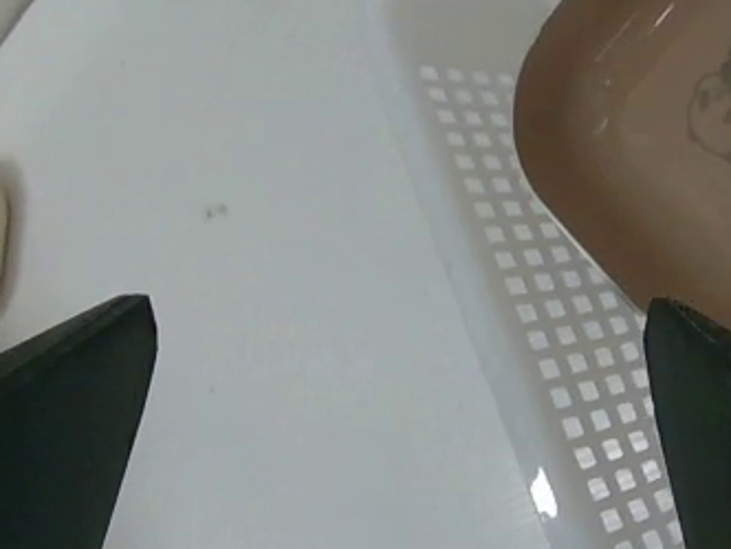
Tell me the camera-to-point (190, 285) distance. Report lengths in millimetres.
about 585 millimeters
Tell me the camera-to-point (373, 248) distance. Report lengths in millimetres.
about 472 millimeters
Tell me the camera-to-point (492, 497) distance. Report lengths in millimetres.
about 413 millimeters
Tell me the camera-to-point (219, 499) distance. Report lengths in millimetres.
about 554 millimeters
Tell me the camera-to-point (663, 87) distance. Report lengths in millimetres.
about 322 millimeters
